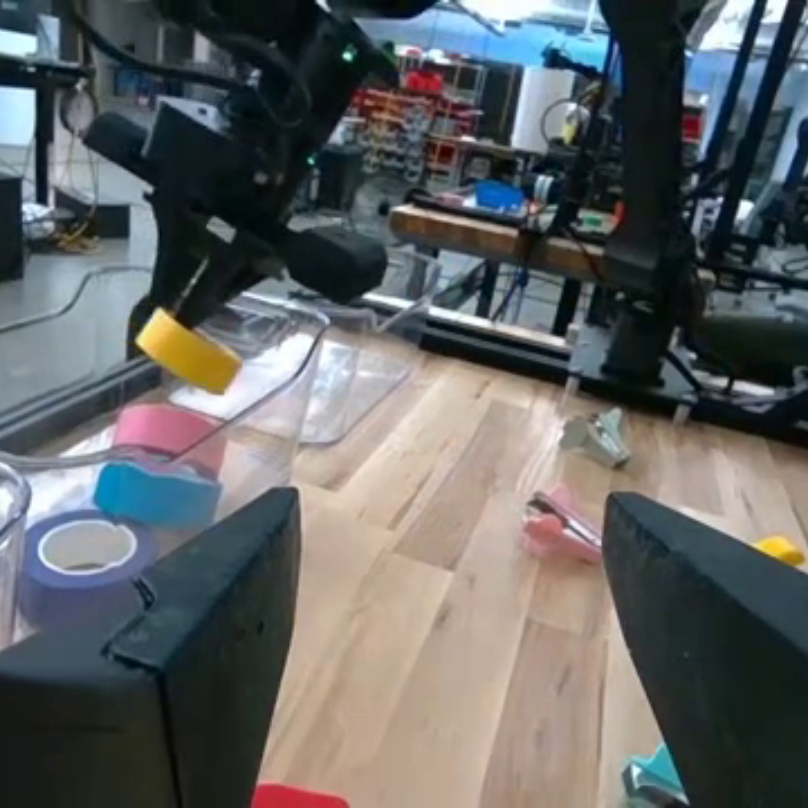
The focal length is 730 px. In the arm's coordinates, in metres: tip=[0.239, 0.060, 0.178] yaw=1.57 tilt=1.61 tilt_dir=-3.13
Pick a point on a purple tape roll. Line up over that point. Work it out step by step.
Purple tape roll: at (84, 559)
Where the gripper would land: below the picture
Error right in the picture ≈ -0.129 m
Error up in the picture ≈ 0.194 m
Picture right, in the arm's axes = (cos(yaw), sin(yaw)) = (cos(1.57), sin(1.57)) = (0.001, 1.000)
Picture up, in the arm's axes = (-sin(yaw), cos(yaw)) = (-1.000, 0.001)
Move = error right * picture right + error up * picture up = -0.129 * (0.001, 1.000) + 0.194 * (-1.000, 0.001) = (-0.194, -0.129) m
Target = tip + move = (0.239, 0.060) + (-0.194, -0.129) = (0.045, -0.069) m
Length of the move = sqrt((-0.194)^2 + (-0.129)^2) = 0.233 m
Already lined up (within 0.02 m)? 0.233 >= 0.02, so no
